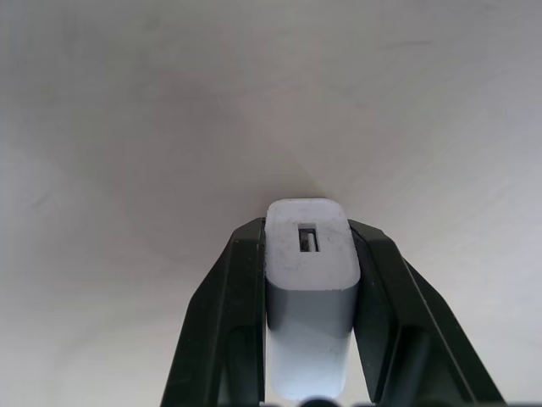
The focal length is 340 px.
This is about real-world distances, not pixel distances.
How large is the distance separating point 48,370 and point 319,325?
5.18 inches

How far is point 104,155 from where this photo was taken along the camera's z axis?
8.9cm

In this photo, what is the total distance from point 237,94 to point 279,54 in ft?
0.045

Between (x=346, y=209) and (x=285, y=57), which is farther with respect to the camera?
(x=346, y=209)

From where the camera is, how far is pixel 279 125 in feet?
0.281

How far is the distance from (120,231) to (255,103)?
58 millimetres

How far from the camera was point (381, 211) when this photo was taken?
10.0cm

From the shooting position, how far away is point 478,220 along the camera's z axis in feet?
0.353

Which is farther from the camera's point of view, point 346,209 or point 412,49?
point 346,209

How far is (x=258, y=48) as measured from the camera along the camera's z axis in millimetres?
76

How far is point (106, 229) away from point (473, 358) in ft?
0.326

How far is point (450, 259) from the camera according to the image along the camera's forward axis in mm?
116

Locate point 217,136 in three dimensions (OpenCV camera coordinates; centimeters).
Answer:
(-1.4, -1.8, 8.6)

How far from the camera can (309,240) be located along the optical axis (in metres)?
0.088

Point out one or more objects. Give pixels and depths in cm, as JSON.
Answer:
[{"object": "white charger", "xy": [311, 279], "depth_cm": 7.5}]

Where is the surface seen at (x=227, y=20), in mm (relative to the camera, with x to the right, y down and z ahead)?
(-10, -40, 73)

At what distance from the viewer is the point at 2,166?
0.294 ft
